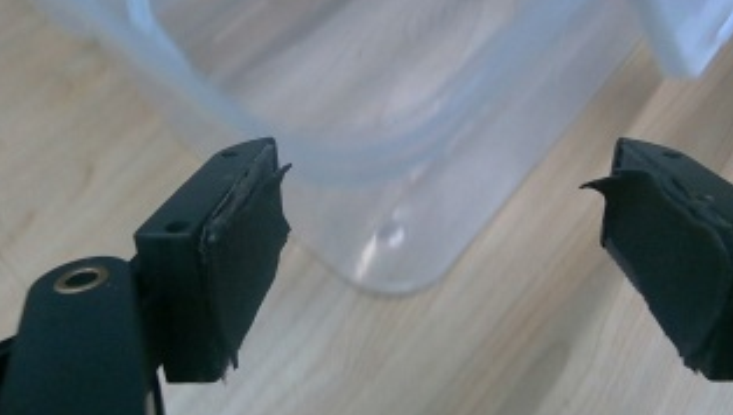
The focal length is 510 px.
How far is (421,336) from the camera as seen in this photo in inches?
7.57

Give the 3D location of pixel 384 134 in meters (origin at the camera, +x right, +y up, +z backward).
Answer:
(0.009, 0.036, -0.243)

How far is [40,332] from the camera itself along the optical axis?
6.4cm

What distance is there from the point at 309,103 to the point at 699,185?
0.678 ft

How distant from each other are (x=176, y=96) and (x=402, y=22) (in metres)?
0.131

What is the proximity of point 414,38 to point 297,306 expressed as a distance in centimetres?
15.8

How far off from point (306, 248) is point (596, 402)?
0.125 metres

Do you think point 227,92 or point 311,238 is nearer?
point 311,238

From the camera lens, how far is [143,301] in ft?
0.243

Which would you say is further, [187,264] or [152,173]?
[152,173]

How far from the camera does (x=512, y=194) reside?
216 mm

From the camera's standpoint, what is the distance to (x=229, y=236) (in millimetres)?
81

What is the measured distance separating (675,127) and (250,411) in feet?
0.707

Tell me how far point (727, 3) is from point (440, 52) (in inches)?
5.18

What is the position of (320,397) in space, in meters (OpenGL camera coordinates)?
(-0.016, -0.068, -0.188)

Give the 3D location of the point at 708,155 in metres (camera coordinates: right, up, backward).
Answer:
(0.151, 0.023, -0.209)

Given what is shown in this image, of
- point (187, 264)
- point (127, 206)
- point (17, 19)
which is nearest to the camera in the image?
point (187, 264)

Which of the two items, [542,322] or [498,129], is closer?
[542,322]

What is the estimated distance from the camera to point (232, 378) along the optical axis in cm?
19.7

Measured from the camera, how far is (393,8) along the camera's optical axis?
0.290m

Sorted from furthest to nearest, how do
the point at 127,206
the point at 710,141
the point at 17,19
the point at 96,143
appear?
the point at 17,19 > the point at 96,143 > the point at 127,206 > the point at 710,141

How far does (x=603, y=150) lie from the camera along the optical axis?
0.219 meters

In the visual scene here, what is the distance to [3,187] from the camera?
0.879ft
